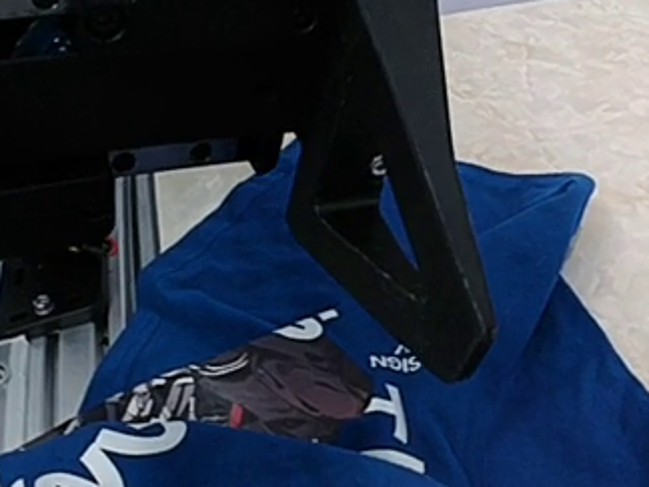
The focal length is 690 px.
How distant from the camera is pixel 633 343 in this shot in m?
0.297

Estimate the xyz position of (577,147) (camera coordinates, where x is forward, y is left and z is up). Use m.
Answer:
(0.415, -0.162, 0.064)

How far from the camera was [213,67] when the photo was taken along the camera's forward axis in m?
0.129

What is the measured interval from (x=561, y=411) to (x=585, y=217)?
0.447 ft

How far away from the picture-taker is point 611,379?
0.277 meters

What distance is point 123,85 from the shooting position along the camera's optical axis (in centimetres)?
12.5

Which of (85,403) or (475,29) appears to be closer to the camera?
(85,403)

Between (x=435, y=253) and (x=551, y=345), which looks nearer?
(x=435, y=253)

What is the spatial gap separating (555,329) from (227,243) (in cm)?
18.2

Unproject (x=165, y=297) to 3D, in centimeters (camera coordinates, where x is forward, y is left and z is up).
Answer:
(34.4, 8.2, -2.7)

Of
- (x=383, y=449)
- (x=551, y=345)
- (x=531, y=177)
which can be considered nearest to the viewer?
(x=383, y=449)

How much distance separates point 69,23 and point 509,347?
238 millimetres

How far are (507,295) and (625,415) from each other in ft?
0.250

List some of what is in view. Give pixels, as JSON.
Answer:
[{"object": "big white lettering", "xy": [101, 479]}]

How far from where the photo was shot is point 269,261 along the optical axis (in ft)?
1.192

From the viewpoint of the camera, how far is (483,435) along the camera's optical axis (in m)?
0.270

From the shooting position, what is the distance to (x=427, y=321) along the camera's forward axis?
0.122 m

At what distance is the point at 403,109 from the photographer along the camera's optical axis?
119 mm
